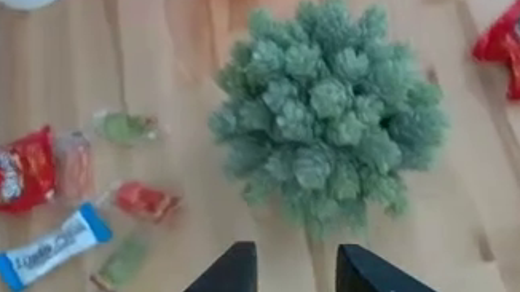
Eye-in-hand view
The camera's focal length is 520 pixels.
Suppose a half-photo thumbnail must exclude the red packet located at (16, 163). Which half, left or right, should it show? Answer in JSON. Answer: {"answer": "right"}
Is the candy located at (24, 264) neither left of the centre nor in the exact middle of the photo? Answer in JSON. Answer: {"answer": "no"}
